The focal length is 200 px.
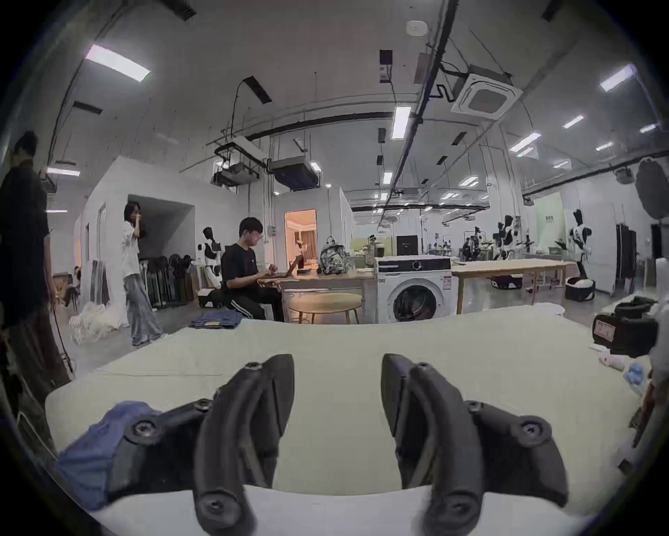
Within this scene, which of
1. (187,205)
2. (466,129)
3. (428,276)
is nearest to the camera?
(428,276)

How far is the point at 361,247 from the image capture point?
7.628m

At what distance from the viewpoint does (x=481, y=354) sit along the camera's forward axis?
51.8 cm

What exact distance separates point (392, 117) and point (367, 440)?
182.81 inches

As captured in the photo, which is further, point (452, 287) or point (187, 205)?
point (187, 205)

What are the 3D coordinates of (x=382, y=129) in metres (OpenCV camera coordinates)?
(1.695, -4.927, 5.817)

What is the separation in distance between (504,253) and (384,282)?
3795 mm

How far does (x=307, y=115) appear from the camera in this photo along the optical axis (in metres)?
4.419

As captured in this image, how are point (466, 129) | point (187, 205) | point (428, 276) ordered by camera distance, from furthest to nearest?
point (466, 129)
point (187, 205)
point (428, 276)

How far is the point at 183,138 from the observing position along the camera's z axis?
4.309m

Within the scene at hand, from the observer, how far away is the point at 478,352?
1.747 ft

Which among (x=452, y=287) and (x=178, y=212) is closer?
(x=452, y=287)

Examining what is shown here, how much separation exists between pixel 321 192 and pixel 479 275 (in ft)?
19.348

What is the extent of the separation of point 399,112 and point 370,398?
161.37 inches

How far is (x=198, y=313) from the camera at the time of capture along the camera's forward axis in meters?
3.112

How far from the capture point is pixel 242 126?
4446 millimetres

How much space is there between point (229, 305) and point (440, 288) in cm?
176.4

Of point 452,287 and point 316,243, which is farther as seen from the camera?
point 316,243

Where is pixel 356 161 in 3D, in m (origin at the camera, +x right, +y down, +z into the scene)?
(0.935, -4.571, 7.640)

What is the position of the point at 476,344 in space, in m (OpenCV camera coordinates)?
(0.536, 0.286, 0.592)

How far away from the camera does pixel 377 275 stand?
4.766ft

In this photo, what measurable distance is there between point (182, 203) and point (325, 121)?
3799mm

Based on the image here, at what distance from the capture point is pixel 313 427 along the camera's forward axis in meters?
0.339
